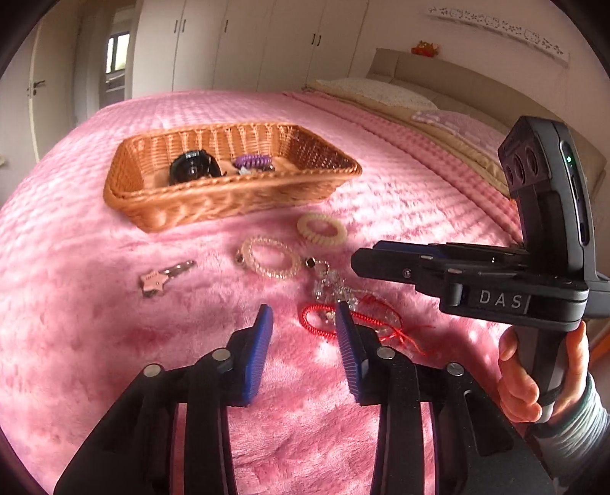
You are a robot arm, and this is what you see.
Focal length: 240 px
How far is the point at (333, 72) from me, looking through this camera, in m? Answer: 1.869 meters
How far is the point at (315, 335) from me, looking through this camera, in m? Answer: 0.165 meters
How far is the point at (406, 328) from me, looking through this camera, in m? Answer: 0.183 meters
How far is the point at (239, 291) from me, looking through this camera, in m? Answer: 0.178 meters
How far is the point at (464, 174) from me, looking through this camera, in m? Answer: 0.622 meters
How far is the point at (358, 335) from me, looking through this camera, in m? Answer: 0.088 meters
